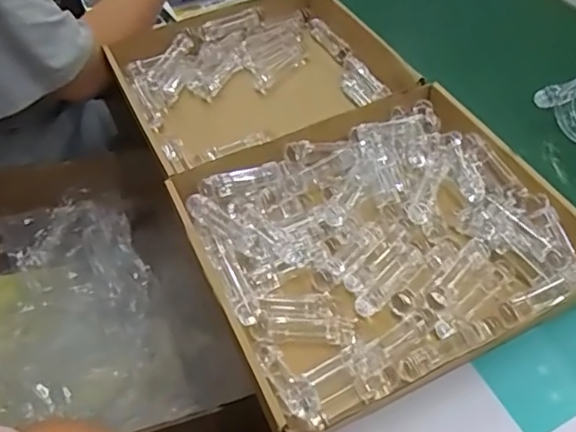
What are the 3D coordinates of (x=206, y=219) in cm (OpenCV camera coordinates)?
(-7.7, 0.2, 54.6)

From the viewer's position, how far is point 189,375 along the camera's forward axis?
733 mm

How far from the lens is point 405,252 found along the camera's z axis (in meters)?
0.53

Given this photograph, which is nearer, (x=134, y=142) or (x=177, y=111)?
(x=177, y=111)

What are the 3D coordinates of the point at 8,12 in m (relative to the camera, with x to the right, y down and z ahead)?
(-0.309, -0.225, 0.631)

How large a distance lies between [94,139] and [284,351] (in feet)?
1.94

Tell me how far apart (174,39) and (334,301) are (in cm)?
42.2

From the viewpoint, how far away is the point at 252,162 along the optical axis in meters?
0.58

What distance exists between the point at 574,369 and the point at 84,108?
2.492 feet

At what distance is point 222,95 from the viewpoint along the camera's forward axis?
0.72 metres

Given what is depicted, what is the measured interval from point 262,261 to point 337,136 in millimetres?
168

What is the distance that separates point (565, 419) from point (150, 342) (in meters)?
0.48

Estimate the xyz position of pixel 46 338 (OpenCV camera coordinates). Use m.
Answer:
(-0.313, 0.159, 0.760)

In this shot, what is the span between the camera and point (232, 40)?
2.506 ft

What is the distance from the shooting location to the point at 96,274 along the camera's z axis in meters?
0.78

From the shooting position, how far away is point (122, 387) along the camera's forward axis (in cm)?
72.3

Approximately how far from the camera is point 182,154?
25.48 inches

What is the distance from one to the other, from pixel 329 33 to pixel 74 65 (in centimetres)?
33.5

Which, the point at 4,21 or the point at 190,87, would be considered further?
the point at 190,87

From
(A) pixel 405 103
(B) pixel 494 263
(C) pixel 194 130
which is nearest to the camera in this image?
(B) pixel 494 263

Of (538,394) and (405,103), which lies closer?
(538,394)

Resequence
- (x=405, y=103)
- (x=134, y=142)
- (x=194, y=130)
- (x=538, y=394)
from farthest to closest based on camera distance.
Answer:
(x=134, y=142)
(x=194, y=130)
(x=405, y=103)
(x=538, y=394)

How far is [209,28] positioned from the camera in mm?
745
